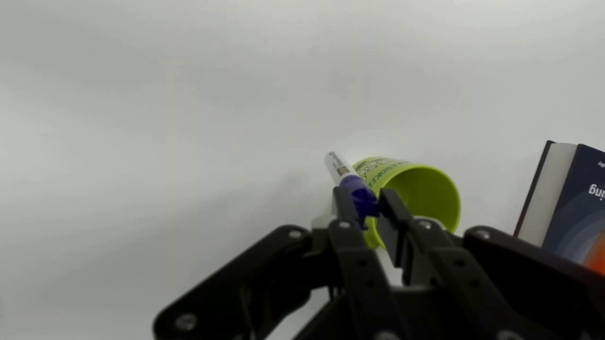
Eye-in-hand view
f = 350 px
camera range to the spot at pixel <154, 164>: 342 millimeters
depth of the spot at pixel <442, 254>: 102 millimeters
dist the spot at pixel <334, 103> to the spot at pixel <590, 44>: 339 millimeters
the spot at pixel <193, 137> → the spot at pixel <514, 82> length: 377 millimeters
range the spot at pixel <154, 164> to the spot at pixel <209, 39>: 133 millimeters
closest to lens, the spot at pixel <193, 137> or the spot at pixel <590, 44>: The spot at pixel <193, 137>
farther from lens, the spot at pixel <514, 82> or the spot at pixel <209, 39>: The spot at pixel <514, 82>
viewer distance to the spot at pixel <334, 103>: 373 millimeters
